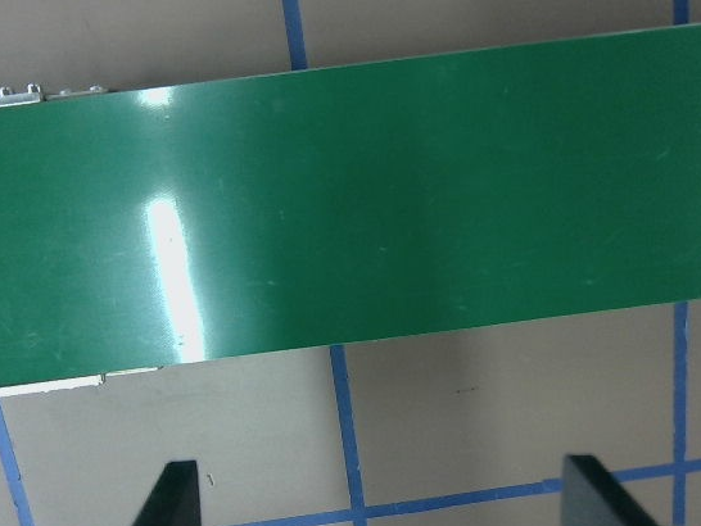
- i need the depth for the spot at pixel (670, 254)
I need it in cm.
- Depth: 34.3cm.
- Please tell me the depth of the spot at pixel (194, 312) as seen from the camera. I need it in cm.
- Its depth is about 32.9cm.
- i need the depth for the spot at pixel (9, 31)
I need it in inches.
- 13.8in.
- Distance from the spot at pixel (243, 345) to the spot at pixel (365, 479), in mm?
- Roughly 166mm in a straight line.
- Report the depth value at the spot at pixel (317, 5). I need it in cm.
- 35.9cm from the camera.
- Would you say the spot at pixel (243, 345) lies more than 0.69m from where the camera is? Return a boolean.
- False
